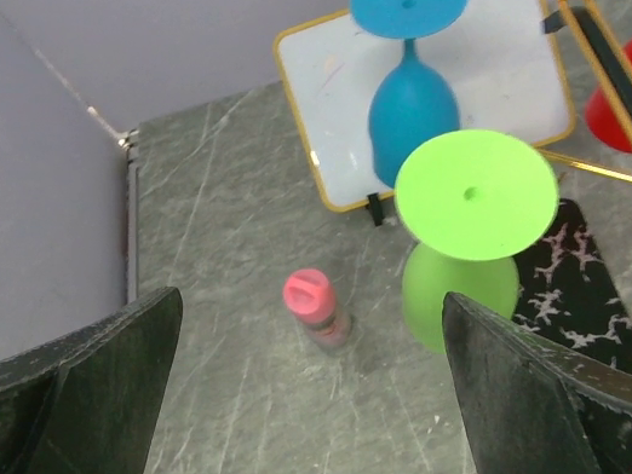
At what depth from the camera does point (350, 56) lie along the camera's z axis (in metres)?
0.526

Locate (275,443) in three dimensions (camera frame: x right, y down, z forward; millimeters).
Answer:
(-41, 208, 474)

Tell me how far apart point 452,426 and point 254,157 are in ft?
1.328

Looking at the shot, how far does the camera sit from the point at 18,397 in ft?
0.225

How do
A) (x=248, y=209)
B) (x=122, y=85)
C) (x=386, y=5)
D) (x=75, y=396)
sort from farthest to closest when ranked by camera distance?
(x=122, y=85), (x=248, y=209), (x=386, y=5), (x=75, y=396)

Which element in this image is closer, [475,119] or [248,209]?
[475,119]

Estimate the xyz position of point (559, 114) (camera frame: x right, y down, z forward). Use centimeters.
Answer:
(27.4, -13.8, 53.0)

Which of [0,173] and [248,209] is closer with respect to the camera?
[0,173]

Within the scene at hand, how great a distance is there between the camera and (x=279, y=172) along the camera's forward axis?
621mm

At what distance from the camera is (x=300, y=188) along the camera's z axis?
1.976ft

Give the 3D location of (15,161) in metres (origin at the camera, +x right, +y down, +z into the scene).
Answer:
(-0.309, -0.078, 0.482)

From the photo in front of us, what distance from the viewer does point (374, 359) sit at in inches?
19.32

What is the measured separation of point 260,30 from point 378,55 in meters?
0.180

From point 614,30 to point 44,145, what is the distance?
0.719m

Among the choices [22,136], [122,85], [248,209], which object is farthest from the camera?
[122,85]

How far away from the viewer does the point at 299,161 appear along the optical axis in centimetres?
62.1

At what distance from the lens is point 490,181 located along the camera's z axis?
23.1 centimetres

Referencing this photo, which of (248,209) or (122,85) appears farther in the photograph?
(122,85)

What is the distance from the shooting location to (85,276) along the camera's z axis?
54.7 centimetres

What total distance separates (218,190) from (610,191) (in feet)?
1.529

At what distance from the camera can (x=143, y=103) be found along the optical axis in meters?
0.683

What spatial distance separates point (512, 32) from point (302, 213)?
0.313 meters

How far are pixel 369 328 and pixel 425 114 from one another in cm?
24.2
